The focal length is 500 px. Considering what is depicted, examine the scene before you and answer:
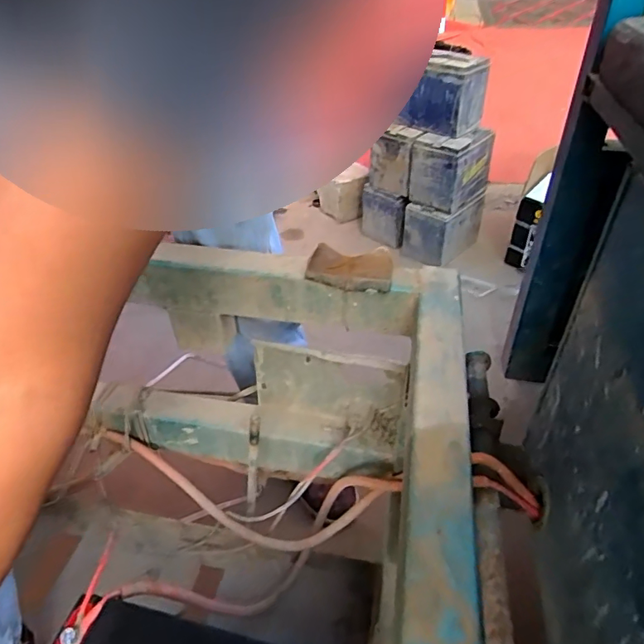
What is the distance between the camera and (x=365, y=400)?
528mm

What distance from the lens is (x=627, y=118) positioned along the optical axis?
1.142 ft

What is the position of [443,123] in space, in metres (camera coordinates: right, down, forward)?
(0.353, -0.580, 1.410)

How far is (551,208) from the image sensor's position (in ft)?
1.822

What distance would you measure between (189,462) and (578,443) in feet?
1.558

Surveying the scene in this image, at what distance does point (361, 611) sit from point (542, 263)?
1.411 feet

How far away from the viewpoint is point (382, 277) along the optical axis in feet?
1.539

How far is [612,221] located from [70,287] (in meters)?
0.354

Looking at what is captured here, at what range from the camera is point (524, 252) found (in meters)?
1.449

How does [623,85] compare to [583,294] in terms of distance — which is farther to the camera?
[583,294]

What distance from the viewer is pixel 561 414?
416 millimetres

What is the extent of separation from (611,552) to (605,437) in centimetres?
6.8

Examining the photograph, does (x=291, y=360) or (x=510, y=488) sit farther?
(x=291, y=360)

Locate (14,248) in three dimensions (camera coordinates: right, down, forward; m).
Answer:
(-0.112, -0.027, 0.180)

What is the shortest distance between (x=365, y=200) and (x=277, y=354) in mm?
1198

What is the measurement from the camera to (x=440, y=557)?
0.929 ft

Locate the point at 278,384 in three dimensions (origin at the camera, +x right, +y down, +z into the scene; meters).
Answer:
(-0.048, 0.068, 0.549)

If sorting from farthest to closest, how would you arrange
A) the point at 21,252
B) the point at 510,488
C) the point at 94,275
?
1. the point at 510,488
2. the point at 94,275
3. the point at 21,252

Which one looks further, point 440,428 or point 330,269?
point 330,269

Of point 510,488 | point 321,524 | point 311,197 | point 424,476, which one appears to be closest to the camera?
point 424,476

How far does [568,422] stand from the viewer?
0.394 m

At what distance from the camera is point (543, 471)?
17.37 inches

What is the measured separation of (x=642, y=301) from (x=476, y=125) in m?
1.301
